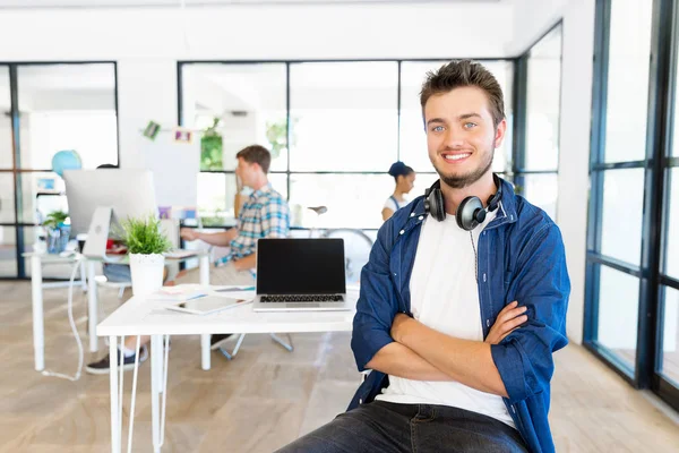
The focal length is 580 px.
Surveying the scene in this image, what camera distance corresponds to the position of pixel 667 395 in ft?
9.82

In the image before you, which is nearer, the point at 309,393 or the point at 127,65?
the point at 309,393

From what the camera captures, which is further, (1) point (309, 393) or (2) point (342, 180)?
(2) point (342, 180)

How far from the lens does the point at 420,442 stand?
4.32 feet

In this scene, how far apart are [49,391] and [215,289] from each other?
152cm

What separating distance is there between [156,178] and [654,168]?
197 inches

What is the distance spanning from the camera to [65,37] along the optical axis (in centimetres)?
627

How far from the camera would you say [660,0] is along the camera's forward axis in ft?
10.0

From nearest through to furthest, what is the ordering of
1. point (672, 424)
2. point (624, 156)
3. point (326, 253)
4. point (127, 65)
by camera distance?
point (326, 253) < point (672, 424) < point (624, 156) < point (127, 65)

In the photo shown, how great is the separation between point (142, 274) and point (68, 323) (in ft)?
9.64

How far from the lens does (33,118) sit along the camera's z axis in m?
6.79

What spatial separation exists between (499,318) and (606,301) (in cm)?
292

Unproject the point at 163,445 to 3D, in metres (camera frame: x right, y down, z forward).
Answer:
(-0.76, 0.95, 2.50)

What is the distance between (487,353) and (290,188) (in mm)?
5340

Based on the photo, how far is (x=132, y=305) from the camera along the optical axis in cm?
207

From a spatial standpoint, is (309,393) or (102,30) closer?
(309,393)

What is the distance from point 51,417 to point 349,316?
1.81 m

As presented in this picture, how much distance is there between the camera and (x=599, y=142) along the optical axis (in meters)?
3.87

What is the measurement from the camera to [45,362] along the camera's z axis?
3676 millimetres

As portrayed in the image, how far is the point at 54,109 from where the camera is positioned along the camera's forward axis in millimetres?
6797

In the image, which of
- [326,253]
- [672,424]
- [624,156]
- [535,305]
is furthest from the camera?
[624,156]

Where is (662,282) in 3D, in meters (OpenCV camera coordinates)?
(1.70, 0.30, 3.06)

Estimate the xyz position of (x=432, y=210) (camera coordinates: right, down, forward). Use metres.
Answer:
(0.25, -0.04, 1.53)
